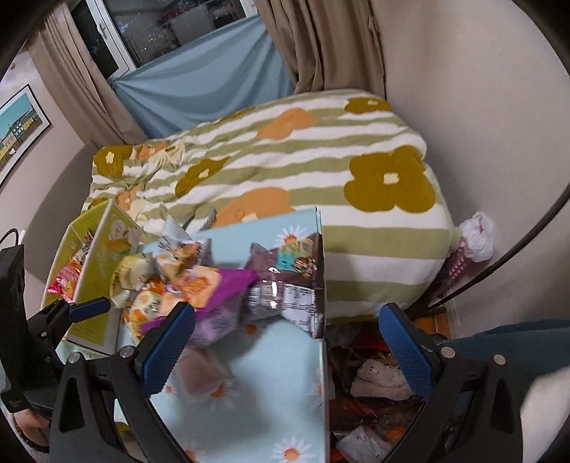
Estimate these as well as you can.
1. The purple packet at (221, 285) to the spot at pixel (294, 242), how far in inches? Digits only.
3.6
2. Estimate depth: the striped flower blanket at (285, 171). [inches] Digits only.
27.6
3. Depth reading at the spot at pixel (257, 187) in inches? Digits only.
27.1
